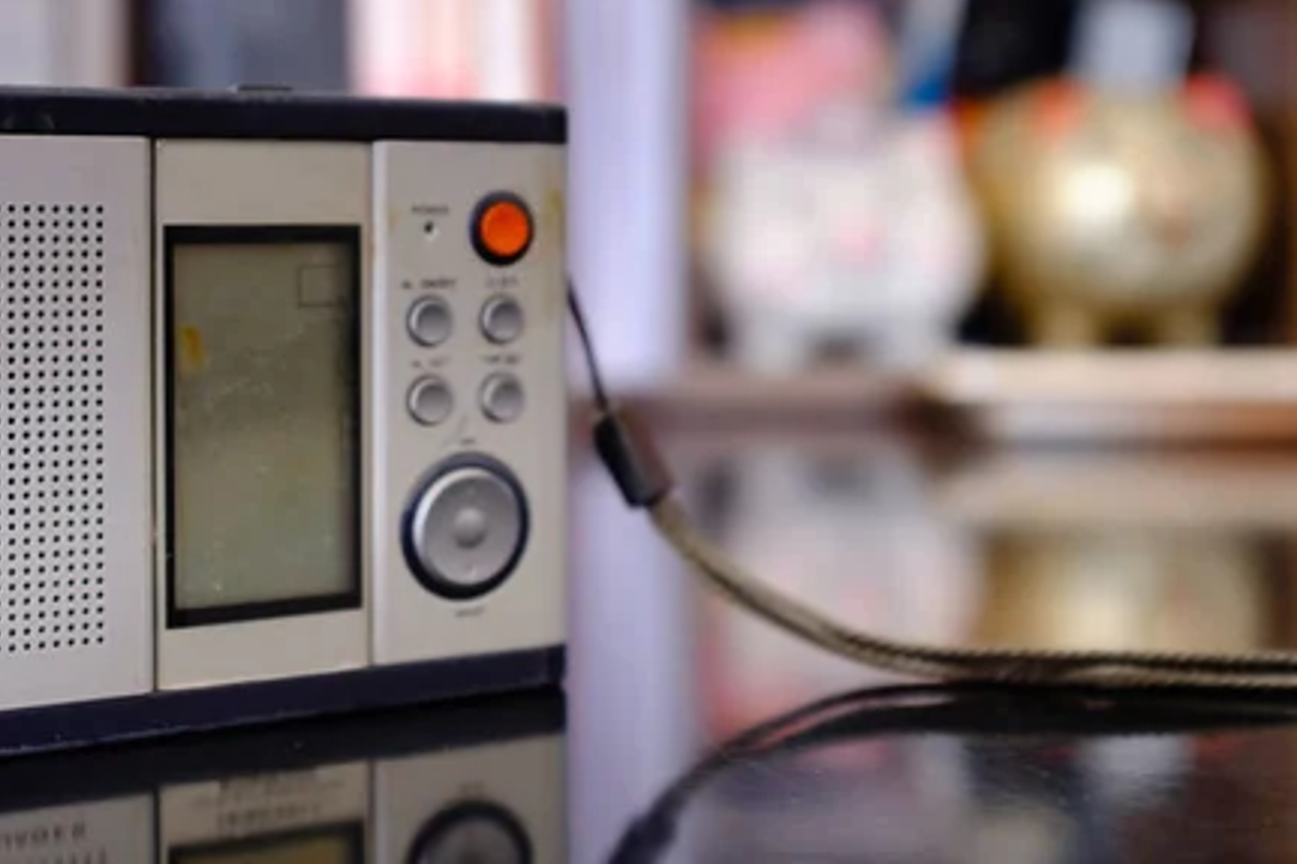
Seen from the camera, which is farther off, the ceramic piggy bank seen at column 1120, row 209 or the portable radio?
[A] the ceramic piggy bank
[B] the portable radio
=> [A] the ceramic piggy bank
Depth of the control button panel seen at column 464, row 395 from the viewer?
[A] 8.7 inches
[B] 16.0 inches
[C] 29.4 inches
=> [B] 16.0 inches
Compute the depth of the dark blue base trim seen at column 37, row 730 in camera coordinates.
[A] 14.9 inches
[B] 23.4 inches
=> [A] 14.9 inches
